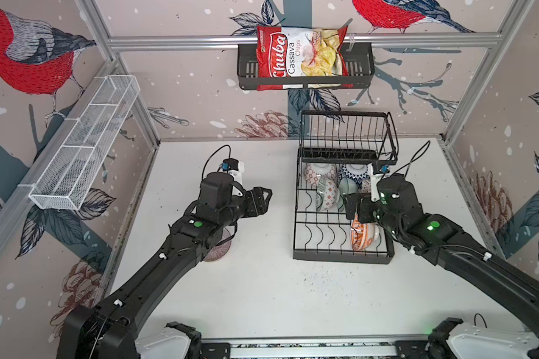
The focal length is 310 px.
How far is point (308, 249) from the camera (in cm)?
92.0
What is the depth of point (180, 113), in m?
1.193
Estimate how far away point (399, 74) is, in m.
1.067
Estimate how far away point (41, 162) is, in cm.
68.3
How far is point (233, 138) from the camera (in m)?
1.259
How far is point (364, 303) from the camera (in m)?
0.831
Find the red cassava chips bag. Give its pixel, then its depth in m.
(287, 58), 0.883 m
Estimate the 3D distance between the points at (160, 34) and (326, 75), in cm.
51.7
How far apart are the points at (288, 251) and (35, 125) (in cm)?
71.5
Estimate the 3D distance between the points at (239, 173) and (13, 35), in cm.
55.7
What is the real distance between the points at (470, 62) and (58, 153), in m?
1.227
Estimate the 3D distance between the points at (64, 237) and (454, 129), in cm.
135.1
